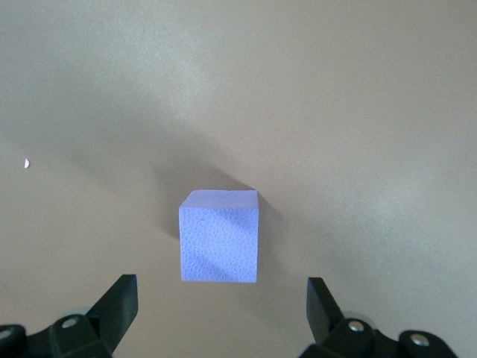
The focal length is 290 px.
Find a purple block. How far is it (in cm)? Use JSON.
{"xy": [219, 236], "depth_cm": 21.7}
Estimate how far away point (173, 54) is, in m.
0.252
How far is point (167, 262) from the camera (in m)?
0.286
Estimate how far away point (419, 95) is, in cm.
25.2
